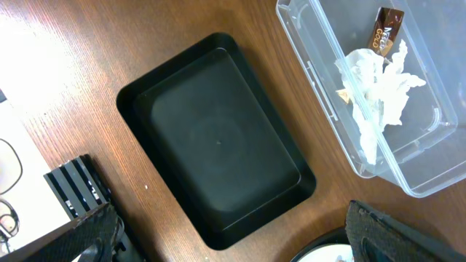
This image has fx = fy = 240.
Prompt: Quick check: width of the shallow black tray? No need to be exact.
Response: 20cm

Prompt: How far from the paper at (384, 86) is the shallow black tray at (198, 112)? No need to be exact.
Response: 27cm

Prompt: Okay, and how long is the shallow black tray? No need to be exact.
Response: 28cm

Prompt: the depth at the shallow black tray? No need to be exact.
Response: 36cm

